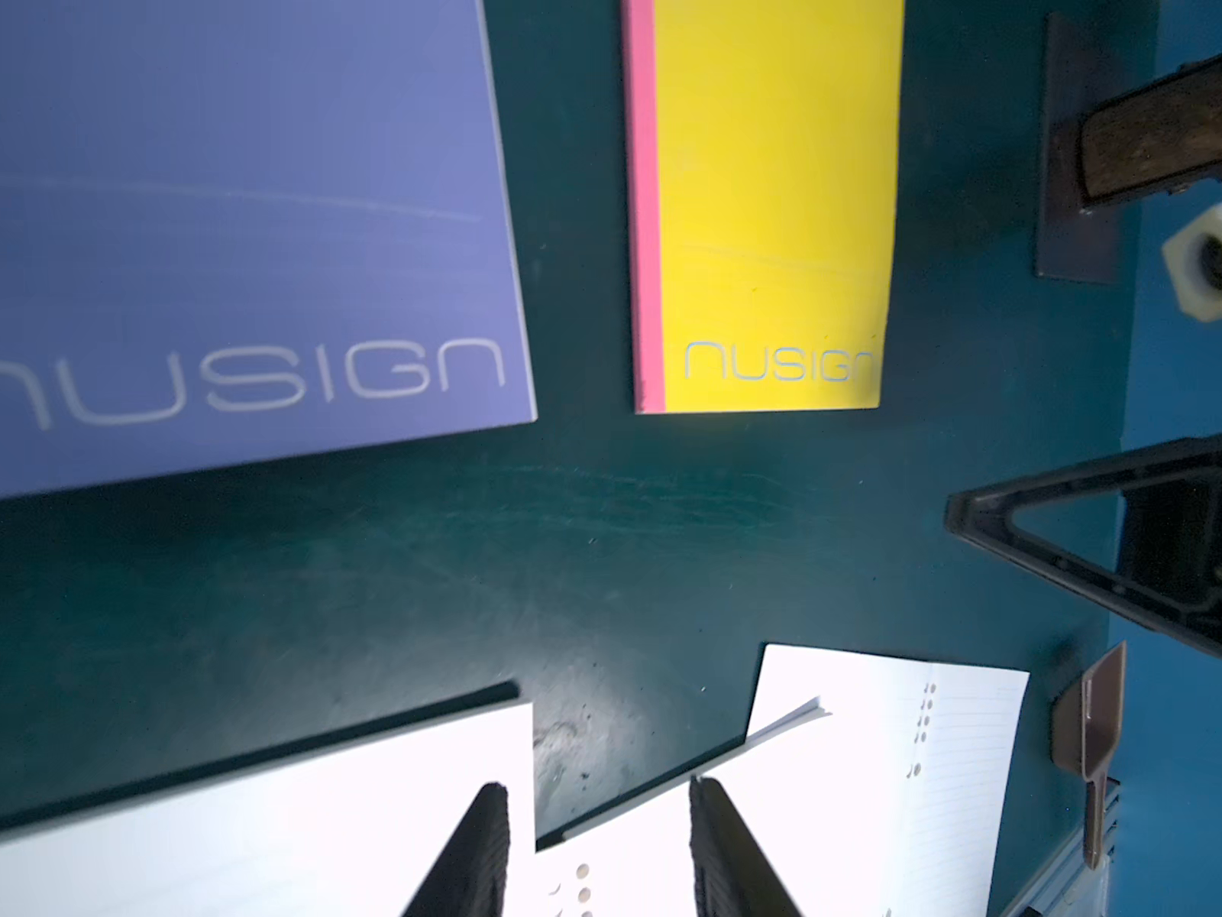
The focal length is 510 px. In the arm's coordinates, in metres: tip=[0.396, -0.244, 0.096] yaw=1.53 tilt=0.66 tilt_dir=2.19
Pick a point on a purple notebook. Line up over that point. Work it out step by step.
Purple notebook: pixel (195, 238)
Where the gripper would land: (469, 635)
Offset right in the image ~ -0.064 m
Offset up in the image ~ 0.102 m
Image right, in the arm's axes = (cos(yaw), sin(yaw)) = (cos(1.53), sin(1.53)) = (0.041, 0.999)
Image up, in the arm's axes = (-sin(yaw), cos(yaw)) = (-0.999, 0.041)
Move = offset right * image right + offset up * image up = -0.064 * (0.041, 0.999) + 0.102 * (-0.999, 0.041) = (-0.105, -0.060) m
New position = tip + move = (0.396, -0.244) + (-0.105, -0.060) = (0.291, -0.304) m
Distance to move = sqrt((-0.105)**2 + (-0.060)**2) = 0.121 m
Lined up to begin with (within 0.02 m)? 0.121 >= 0.02, so no
